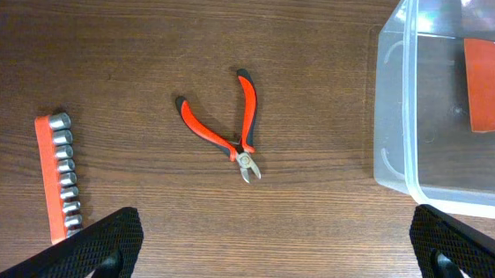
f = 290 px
Prompt: Left or right: which way must the jaws travel to line up with the container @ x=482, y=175?
Response: Right

Prompt: Left or right: which way must the jaws travel to line up with the orange pliers?
Response: Left

Prompt: how far is the container in front of gripper along the direction its pointing
Response: 16.0 cm

Prompt: what's the forward distance to the orange pliers from the fingertips along the tool axis
Response: 16.4 cm

